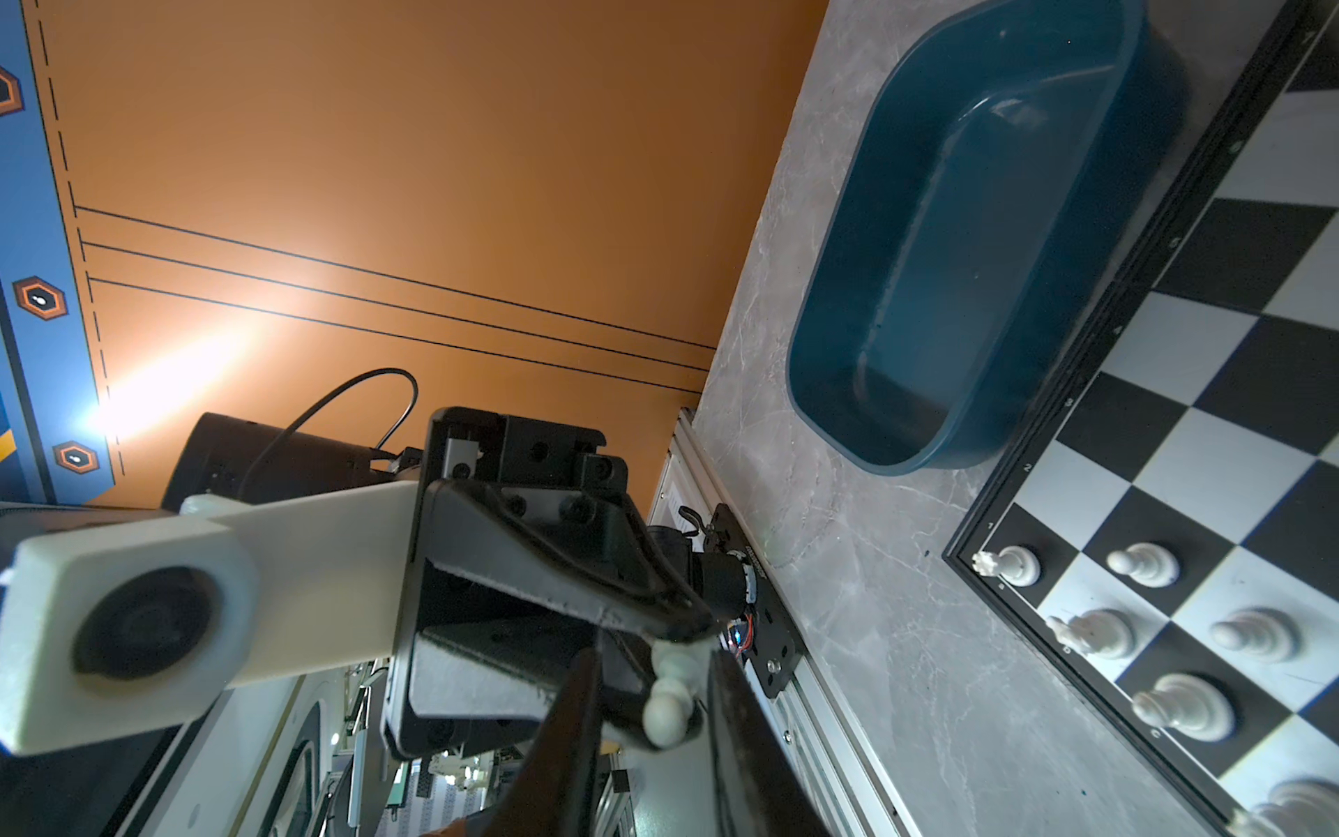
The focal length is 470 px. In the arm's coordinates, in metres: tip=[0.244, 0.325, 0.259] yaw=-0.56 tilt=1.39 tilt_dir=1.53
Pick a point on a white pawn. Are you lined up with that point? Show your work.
White pawn: at (667, 713)
Going straight down, the gripper lands at: (666, 673)
Offset right in the picture ≈ 0.004 m
Offset up in the picture ≈ -0.007 m
Picture right, in the arm's axes = (cos(yaw), sin(yaw)) = (cos(-0.56), sin(-0.56)) = (0.847, -0.531)
Picture up, in the arm's axes = (-sin(yaw), cos(yaw)) = (0.531, 0.847)
Move = offset right * picture right + offset up * picture up = 0.004 * (0.847, -0.531) + (-0.007) * (0.531, 0.847) = (0.000, -0.008) m
Target = tip + move = (0.244, 0.325) + (0.000, -0.008) = (0.244, 0.317) m
Distance to move = sqrt(0.000^2 + (-0.008)^2) = 0.008 m
Lined up (within 0.02 m)? 0.008 < 0.02, so yes
